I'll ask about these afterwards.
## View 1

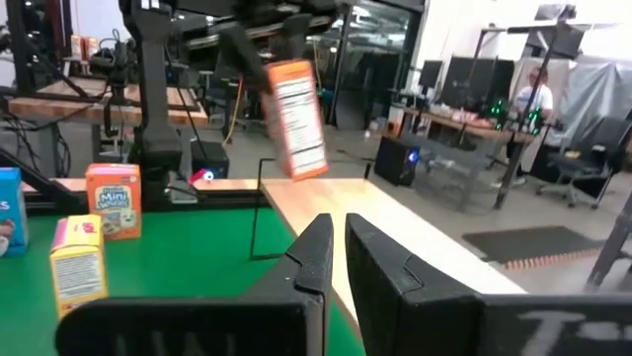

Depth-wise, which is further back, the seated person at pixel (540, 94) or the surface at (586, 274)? Given the seated person at pixel (540, 94) and the surface at (586, 274), the farther one from the lens is the seated person at pixel (540, 94).
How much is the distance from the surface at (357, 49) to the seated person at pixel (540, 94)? As the crow flies, the surface at (357, 49) to the seated person at pixel (540, 94) is 2.56 m.
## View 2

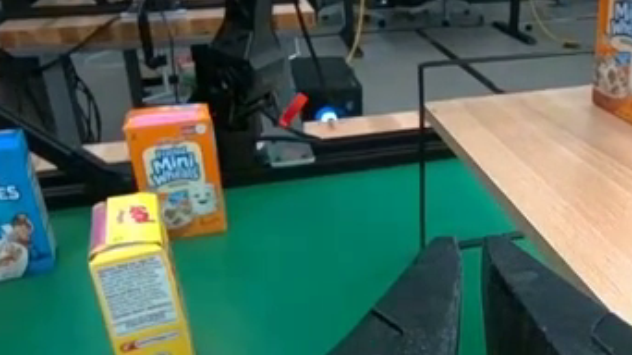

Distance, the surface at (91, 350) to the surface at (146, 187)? The surface at (91, 350) and the surface at (146, 187) are 0.16 m apart.
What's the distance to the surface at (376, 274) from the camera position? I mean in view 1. From where the picture was taken, the surface at (376, 274) is about 0.07 m away.
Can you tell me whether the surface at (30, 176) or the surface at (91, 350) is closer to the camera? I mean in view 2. The nearer to the camera, of the surface at (30, 176) and the surface at (91, 350), is the surface at (91, 350).
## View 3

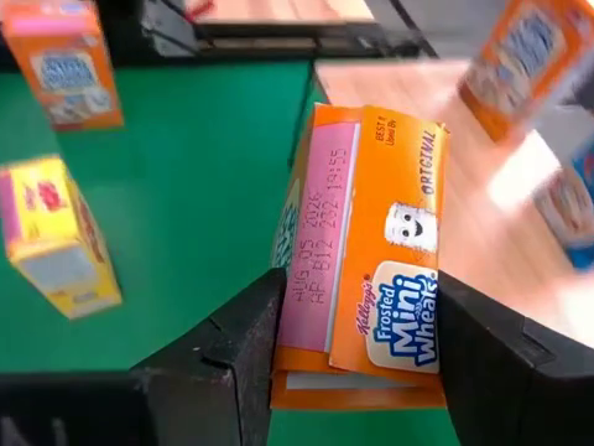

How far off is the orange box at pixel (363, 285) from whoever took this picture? The z-distance from the camera to the orange box at pixel (363, 285) is 0.09 m.
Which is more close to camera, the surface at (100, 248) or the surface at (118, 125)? Comparing the surface at (100, 248) with the surface at (118, 125), the nearer to the camera is the surface at (100, 248).
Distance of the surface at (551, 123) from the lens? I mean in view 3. The camera depth at the surface at (551, 123) is 2.03 m.
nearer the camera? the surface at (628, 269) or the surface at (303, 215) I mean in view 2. Weighing the surface at (628, 269) against the surface at (303, 215) for camera distance, the nearer is the surface at (628, 269).
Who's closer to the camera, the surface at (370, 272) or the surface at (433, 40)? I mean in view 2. Between the surface at (370, 272) and the surface at (433, 40), the one closer to the camera is the surface at (370, 272).
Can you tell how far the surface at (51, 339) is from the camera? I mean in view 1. In camera coordinates, the surface at (51, 339) has a depth of 0.35 m.
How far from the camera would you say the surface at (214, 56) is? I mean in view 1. Along the camera's viewing axis, the surface at (214, 56) is 0.38 m out.
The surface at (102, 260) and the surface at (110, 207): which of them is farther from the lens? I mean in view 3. Between the surface at (102, 260) and the surface at (110, 207), the one lying at greater depth is the surface at (110, 207).
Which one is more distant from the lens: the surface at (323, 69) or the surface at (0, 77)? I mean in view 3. From the camera's viewpoint, the farther of the surface at (323, 69) and the surface at (0, 77) is the surface at (0, 77).
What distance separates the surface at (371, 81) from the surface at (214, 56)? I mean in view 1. As the crow flies, the surface at (371, 81) to the surface at (214, 56) is 5.05 m.
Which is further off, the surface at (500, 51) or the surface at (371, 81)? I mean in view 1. In terms of distance to the camera, between the surface at (500, 51) and the surface at (371, 81) the larger belongs to the surface at (371, 81).
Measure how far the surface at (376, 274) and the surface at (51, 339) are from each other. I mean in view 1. A string stretched from the surface at (376, 274) to the surface at (51, 339) would measure 0.44 m.
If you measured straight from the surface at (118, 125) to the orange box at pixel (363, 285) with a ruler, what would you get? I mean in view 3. Straight-line distance, the surface at (118, 125) to the orange box at pixel (363, 285): 0.47 m.
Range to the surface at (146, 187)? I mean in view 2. From where the picture was taken, the surface at (146, 187) is about 0.59 m away.
